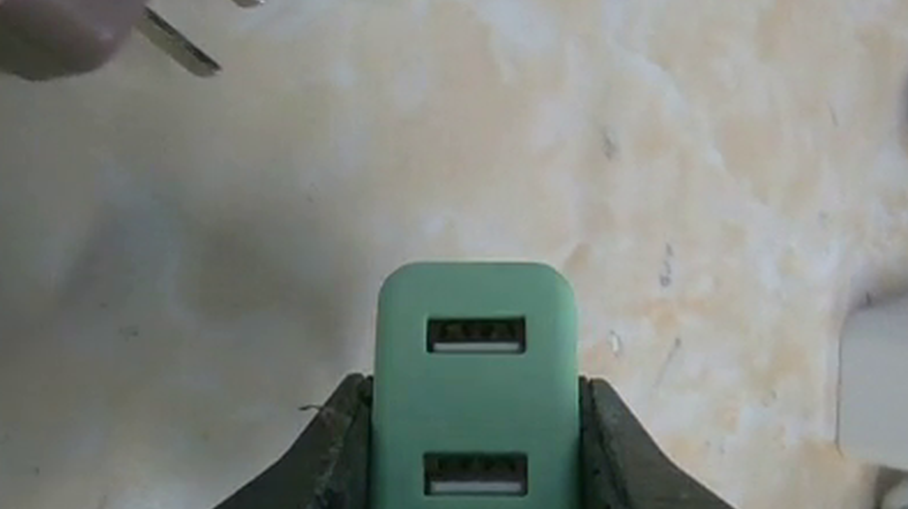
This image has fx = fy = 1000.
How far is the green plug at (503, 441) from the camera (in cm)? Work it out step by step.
Real size ≈ 2.5 cm
Edges: (372, 441), (577, 441)
Apparent size = 577 - 372 = 205 px
Depth = focal length · real size / apparent size = 1000 · 2.5 / 205 = 12.2 cm
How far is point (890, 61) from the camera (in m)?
0.32
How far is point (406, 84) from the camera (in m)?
0.18
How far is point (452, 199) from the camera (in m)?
0.19
